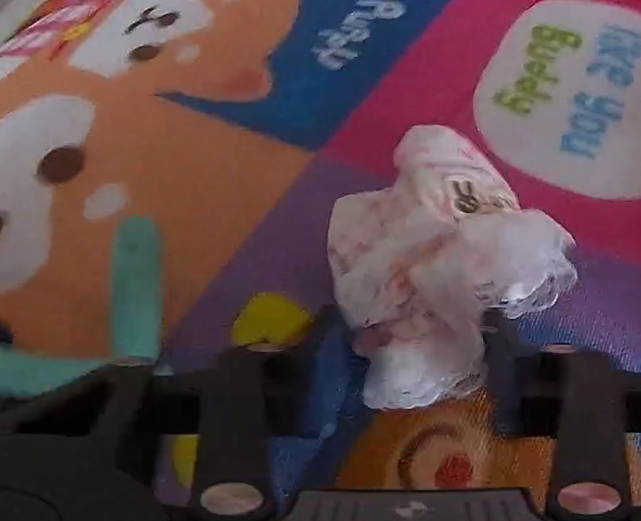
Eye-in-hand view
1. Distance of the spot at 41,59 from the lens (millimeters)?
303 millimeters, roughly.
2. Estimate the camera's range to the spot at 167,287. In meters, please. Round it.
It's 0.20 meters away.
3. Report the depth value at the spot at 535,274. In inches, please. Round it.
Maybe 5 inches.
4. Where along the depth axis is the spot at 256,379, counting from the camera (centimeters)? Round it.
Estimated at 9 centimeters.
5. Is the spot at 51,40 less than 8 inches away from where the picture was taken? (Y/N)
N
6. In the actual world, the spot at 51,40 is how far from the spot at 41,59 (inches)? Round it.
I'd say 1 inch.
